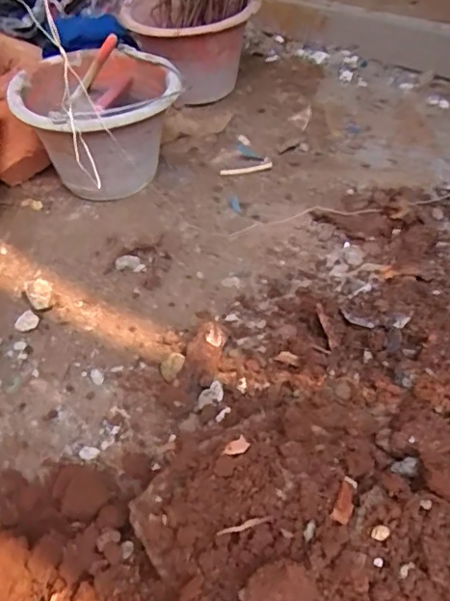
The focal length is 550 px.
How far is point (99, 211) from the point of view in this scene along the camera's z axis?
0.84m

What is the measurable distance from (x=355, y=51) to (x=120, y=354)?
2.513 feet

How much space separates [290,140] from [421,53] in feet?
1.00

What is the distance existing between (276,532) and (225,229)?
49.1 cm

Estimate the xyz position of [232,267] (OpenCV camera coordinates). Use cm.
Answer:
(1.0, -4.4, 73.3)

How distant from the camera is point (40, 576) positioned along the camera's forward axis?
45.4 centimetres

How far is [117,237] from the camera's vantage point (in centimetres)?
79.8

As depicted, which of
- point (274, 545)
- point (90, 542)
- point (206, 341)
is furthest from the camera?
point (206, 341)

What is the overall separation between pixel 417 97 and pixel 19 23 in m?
0.75

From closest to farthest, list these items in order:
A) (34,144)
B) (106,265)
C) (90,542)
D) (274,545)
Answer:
1. (274,545)
2. (90,542)
3. (106,265)
4. (34,144)

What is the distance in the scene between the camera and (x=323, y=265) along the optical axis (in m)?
0.72

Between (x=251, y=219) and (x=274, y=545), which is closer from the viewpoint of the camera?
(x=274, y=545)

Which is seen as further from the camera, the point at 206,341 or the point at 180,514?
the point at 206,341

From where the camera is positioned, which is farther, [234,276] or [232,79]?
[232,79]

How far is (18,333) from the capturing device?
684 mm

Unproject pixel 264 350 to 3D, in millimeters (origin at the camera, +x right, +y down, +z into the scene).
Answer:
(44, 56, 628)

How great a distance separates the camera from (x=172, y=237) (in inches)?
31.12

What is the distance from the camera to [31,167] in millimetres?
867

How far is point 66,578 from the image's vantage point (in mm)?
440

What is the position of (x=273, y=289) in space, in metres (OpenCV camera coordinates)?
(0.061, -0.014, 0.703)

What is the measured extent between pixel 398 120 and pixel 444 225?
276mm

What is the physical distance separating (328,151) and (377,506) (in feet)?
2.17

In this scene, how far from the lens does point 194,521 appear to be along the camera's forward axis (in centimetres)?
40.4
